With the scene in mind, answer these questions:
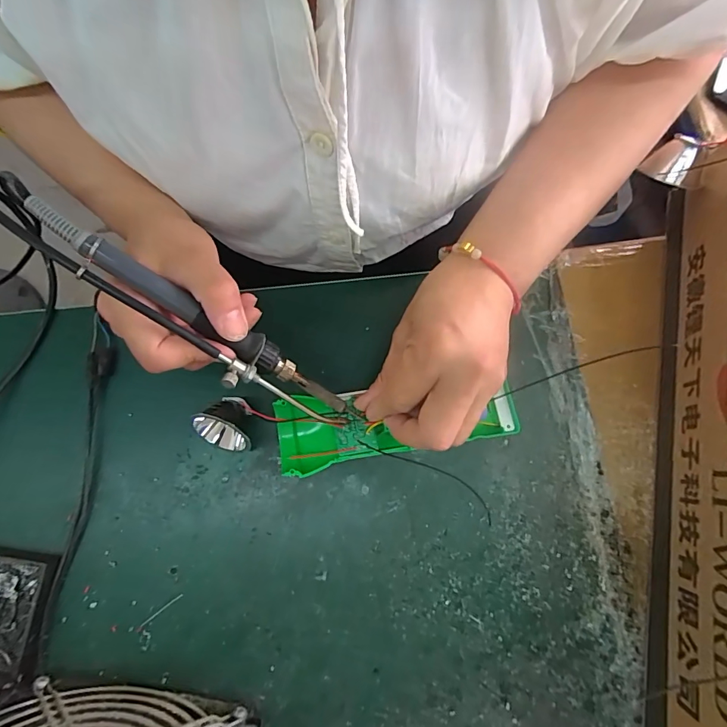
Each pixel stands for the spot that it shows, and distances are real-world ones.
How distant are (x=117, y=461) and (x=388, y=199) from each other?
251 millimetres

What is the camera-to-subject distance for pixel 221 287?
0.222 meters

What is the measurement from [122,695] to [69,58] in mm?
342

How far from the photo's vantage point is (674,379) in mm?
293

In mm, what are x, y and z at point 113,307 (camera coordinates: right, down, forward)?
(-131, -30, 212)

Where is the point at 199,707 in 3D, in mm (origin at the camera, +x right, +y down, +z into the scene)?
(-99, 204, 254)

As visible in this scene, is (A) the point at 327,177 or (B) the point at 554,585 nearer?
(A) the point at 327,177

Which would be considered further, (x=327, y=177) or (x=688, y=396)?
(x=688, y=396)

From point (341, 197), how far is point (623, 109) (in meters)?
0.168

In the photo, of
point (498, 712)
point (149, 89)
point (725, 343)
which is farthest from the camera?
point (498, 712)

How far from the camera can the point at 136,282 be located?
0.213 metres

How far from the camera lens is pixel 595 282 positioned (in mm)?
335

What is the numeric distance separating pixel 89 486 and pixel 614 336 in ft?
1.260

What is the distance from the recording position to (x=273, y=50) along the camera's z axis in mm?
181

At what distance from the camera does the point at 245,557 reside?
0.920 feet

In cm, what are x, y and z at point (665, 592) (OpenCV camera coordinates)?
(17.6, 13.4, 26.6)

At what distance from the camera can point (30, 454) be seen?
0.280m

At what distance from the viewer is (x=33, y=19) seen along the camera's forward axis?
0.174 m

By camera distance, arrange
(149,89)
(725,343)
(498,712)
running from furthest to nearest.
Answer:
(498,712), (725,343), (149,89)

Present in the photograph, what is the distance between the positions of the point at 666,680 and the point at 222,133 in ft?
1.249

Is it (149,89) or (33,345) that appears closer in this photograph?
(149,89)

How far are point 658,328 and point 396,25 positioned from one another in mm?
278

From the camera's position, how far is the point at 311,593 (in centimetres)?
27.9
